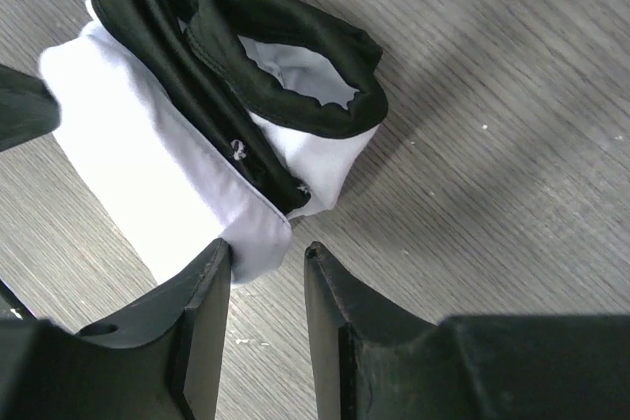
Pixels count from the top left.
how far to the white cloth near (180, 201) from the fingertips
Approximately 1.3 in.
